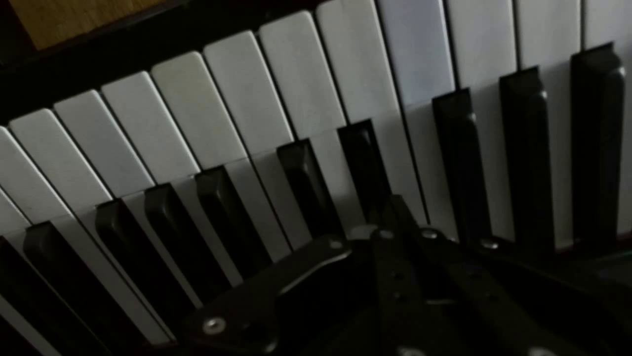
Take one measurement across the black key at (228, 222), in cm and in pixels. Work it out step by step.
True size ≈ 1.6 cm
Edge pixels: (215, 230), (247, 213)
Size in the image = √((247 - 215)² + (230 - 213)²) = 36 px
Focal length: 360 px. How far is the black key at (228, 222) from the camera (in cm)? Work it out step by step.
Distance = focal length × true size / size in the image = 360 × 1.6 / 36 = 16.0 cm
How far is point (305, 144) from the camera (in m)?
0.156
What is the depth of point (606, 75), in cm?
13.3
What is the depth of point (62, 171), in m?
0.166
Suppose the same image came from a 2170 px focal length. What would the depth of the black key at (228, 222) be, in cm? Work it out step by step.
Distance = focal length × true size / size in the image = 2170 × 1.6 / 36 = 96.4 cm
